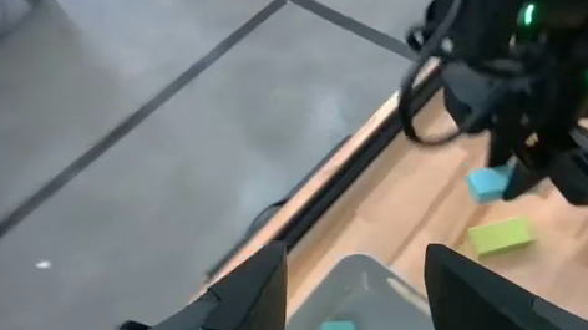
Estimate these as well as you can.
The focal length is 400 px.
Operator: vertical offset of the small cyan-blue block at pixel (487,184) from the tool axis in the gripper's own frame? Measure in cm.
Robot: 6.1 down
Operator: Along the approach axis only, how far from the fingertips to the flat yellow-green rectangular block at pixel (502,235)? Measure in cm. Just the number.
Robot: 28.0
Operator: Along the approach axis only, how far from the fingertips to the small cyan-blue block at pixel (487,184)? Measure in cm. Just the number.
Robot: 25.0
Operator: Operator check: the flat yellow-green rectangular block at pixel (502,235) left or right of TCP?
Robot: right
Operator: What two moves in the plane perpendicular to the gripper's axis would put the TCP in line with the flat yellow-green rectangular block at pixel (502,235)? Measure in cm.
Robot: 16.6 right, 12.7 down
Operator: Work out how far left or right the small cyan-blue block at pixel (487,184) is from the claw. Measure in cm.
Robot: 13.0 right
